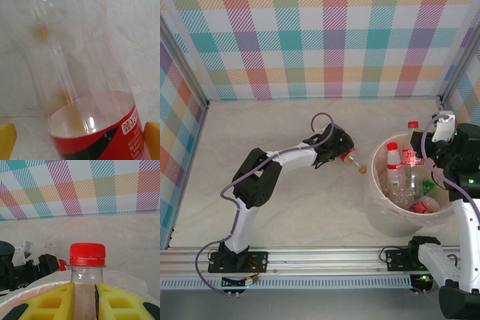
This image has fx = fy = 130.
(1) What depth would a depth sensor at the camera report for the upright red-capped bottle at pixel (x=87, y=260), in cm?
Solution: 9.4cm
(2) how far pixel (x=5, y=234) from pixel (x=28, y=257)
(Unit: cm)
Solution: 26.1cm
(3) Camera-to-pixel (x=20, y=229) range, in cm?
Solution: 72.2cm
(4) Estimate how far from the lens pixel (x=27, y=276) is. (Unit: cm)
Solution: 35.5cm
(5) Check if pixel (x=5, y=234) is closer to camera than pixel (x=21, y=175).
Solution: no
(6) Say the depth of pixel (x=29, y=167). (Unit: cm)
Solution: 54.8cm
